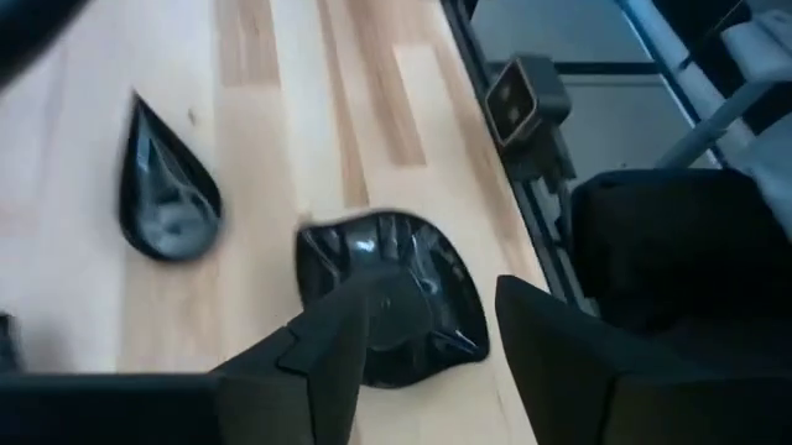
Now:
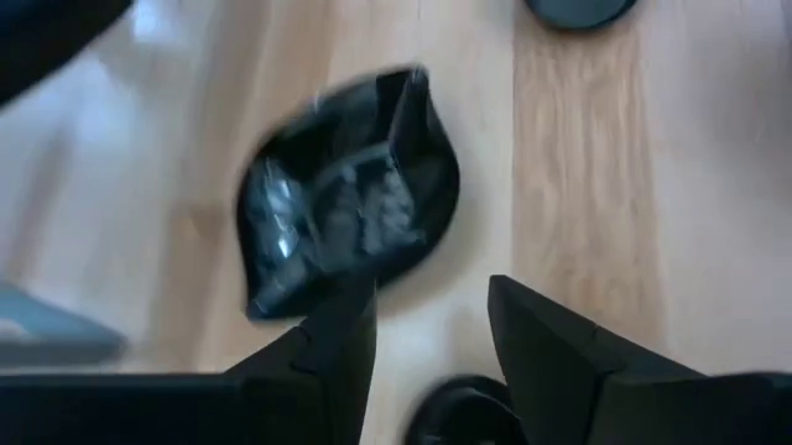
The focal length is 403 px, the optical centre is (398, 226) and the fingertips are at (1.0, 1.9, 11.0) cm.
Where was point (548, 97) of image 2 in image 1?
[149, 310]
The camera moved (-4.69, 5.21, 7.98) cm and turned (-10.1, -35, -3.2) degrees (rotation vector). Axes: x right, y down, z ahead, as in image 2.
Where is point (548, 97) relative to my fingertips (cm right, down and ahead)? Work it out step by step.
Match in image 1: (149, 310)
Lens distortion: small
Corrected for the turn = (149, 310) rotated by (10.1, 35, 3.2) degrees = (421, 223)
Disparity in x = 421 − 548 = -127 px
Pixels from centre = 421 − 398 = 23 px
Depth = (focal length × move right − pixels from centre × move ahead) ÷ disparity = (403 × (-4.69) − 23 × 7.98) ÷ (-127) = (-1890.07 − 183.54) ÷ (-127) = -2073.61 ÷ (-127) = 16.3 cm
Right of the camera = (x − centre x) × depth ÷ focal length = (548 − 398) × 16.3 ÷ 403 = 6.1 cm
Down from the camera = (y − centre y) × depth ÷ focal length = (97 − 226) × 16.3 ÷ 403 = -5.2 cm
From the fingertips = (right, down, depth) − fingertips = (6.1, -5.2, 16.3) − (1.0, 1.9, 11.0) = (5.1, -7.1, 5.3) cm
Would closing now pinch that exact spot? no
